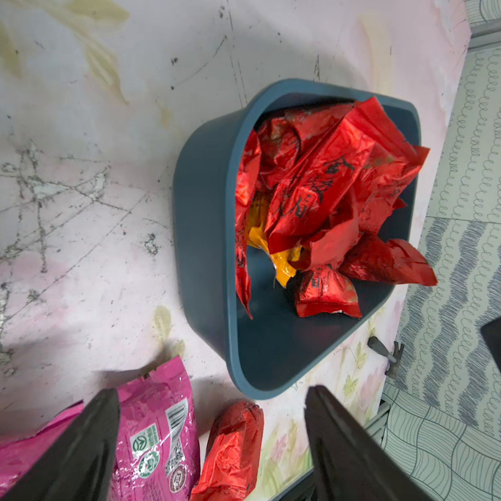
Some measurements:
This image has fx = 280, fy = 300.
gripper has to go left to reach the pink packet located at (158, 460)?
yes
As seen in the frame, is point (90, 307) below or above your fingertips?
above
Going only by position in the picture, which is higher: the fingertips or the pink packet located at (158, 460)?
the fingertips
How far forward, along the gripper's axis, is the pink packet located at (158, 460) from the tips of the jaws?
roughly 33 millimetres
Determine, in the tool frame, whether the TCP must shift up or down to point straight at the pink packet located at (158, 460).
down
